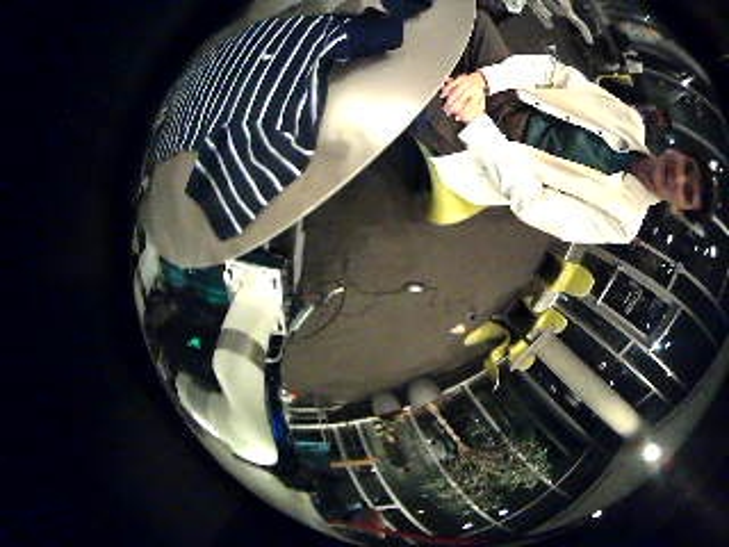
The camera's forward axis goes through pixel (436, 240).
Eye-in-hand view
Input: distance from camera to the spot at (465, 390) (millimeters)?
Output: The spot at (465, 390) sits about 2586 millimeters away.
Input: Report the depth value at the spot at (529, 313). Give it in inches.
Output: 102.6 inches from the camera.
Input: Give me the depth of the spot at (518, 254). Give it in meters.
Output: Maybe 1.931 meters.
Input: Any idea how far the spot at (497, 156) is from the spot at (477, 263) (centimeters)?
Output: ~133.2 centimeters
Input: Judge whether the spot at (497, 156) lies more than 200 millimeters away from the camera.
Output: yep
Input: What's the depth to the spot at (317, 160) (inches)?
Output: 6.9 inches, roughly.
